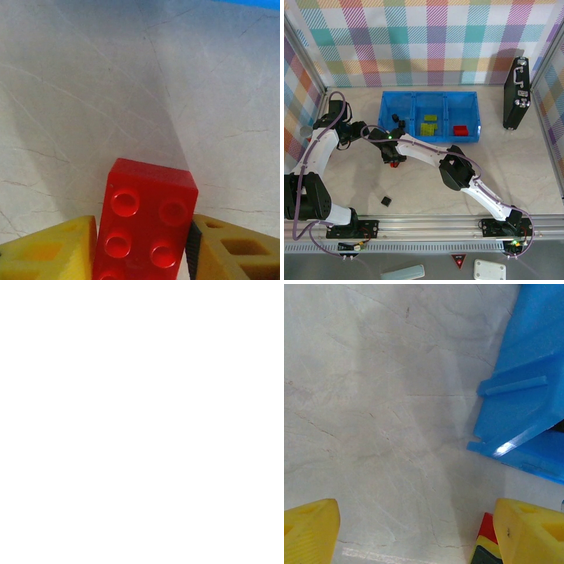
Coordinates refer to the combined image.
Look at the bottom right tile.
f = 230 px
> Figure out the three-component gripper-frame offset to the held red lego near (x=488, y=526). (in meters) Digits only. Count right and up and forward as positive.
[0.076, -0.125, 0.096]
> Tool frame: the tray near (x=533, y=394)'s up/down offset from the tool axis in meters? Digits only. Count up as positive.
0.022
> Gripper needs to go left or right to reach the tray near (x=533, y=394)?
right
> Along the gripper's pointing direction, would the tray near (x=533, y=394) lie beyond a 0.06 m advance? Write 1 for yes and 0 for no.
1
